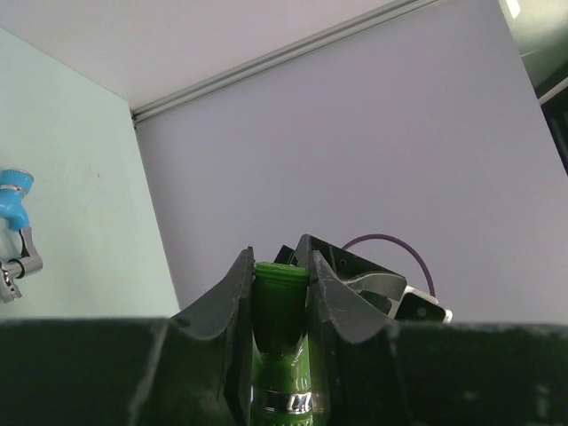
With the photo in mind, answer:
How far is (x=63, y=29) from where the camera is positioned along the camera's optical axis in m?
0.623

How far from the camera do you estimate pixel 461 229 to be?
783mm

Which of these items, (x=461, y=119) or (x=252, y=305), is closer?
(x=252, y=305)

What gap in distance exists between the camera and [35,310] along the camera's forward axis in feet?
1.581

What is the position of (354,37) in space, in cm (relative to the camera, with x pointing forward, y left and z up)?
(85.7, -16.8, 44.2)

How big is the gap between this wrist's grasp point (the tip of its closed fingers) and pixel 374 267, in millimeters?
171

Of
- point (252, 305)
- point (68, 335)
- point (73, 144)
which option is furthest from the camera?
point (73, 144)

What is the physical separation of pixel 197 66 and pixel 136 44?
16.1 cm

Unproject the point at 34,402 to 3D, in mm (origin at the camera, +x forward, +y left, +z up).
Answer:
(29, 21, -16)

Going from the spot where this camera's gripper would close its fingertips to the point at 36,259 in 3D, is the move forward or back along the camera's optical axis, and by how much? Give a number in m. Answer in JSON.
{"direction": "forward", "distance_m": 0.329}

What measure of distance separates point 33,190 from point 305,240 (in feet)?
1.617

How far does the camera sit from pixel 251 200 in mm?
891

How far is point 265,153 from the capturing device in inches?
35.04

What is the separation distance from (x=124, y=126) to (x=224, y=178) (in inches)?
10.77

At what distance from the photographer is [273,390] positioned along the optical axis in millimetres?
127

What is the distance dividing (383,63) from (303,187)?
36.0cm

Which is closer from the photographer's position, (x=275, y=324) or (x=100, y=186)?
(x=275, y=324)

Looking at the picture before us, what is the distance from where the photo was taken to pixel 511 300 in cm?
75.4

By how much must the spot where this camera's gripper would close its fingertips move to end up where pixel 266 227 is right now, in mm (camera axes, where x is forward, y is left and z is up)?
(730, 49, -13)

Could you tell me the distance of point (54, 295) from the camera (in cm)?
51.9

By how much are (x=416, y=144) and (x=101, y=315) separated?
0.746 metres

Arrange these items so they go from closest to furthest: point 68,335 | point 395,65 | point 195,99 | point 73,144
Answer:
point 68,335 → point 73,144 → point 395,65 → point 195,99

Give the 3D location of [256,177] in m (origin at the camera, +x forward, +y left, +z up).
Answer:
(0.892, 0.077, 0.099)

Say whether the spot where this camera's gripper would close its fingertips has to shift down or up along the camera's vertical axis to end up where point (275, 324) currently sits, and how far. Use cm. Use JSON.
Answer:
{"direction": "down", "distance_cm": 2.1}

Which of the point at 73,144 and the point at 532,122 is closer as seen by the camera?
the point at 73,144

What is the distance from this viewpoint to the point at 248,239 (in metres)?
0.888

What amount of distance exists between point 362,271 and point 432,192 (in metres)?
0.584
